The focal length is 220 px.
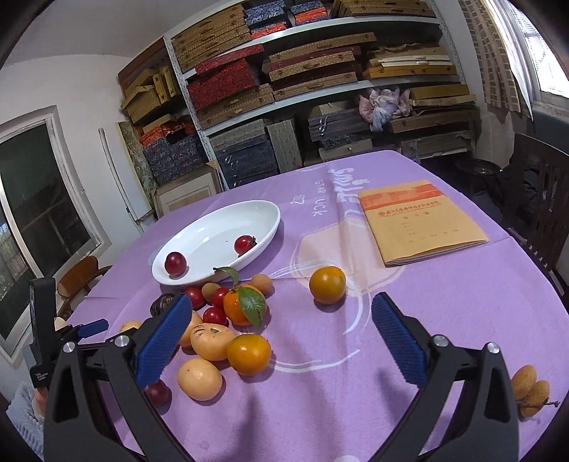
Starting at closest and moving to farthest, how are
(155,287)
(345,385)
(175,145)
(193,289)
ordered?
(345,385) < (193,289) < (155,287) < (175,145)

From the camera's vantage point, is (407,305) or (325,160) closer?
(407,305)

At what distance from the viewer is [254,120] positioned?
1.302 meters

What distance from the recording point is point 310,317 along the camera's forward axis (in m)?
0.208

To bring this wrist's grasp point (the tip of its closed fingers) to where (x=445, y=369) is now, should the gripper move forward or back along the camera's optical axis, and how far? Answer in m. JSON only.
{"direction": "back", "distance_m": 0.084}

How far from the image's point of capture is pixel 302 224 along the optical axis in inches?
14.95

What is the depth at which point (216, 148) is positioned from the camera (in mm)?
1398

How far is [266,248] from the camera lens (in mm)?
350

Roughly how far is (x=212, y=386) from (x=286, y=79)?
4.742 feet

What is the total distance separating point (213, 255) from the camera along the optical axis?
375 mm

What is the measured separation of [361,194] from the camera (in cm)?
39.0

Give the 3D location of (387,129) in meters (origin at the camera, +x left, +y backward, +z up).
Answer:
(-0.637, -1.089, 0.624)

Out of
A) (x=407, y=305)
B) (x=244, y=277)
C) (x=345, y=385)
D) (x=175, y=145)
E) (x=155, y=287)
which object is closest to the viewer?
(x=345, y=385)

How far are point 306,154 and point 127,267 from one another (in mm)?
1298

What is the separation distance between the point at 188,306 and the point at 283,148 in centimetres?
139.4

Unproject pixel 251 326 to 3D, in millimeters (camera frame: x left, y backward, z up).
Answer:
(32, -221, -101)

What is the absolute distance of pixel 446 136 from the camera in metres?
0.983

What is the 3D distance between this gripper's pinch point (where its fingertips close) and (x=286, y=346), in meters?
0.090

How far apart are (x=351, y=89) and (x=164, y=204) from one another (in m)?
1.557

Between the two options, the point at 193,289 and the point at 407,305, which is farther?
the point at 193,289

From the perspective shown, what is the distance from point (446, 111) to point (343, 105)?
27.23 inches

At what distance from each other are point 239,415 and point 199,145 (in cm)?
162.3

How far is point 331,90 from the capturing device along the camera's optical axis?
1084 mm

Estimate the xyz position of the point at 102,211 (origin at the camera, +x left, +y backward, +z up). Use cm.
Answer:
(123.8, -114.0, 15.4)

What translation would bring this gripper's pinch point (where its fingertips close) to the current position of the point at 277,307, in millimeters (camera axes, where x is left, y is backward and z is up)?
(4, -106, -45)

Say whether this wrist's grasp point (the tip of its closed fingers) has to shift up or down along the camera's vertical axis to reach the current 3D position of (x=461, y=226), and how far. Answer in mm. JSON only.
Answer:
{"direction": "up", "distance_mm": 46}

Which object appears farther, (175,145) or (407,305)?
(175,145)
